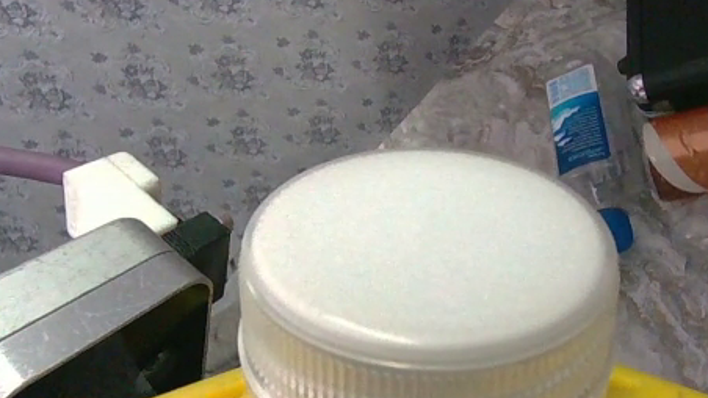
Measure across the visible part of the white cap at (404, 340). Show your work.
True span ≈ 4.0 cm
Edge pixels: (238, 340), (613, 340)
Span in the image = 613 - 238 = 375 px
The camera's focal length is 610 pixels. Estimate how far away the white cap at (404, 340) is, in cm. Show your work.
Depth = focal length × true span / span in the image = 610 × 4.0 / 375 = 6.5 cm
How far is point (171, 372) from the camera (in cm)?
13.1
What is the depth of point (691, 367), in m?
0.39
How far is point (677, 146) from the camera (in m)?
0.39
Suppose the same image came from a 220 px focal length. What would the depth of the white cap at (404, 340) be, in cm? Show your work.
Depth = focal length × true span / span in the image = 220 × 4.0 / 375 = 2.3 cm
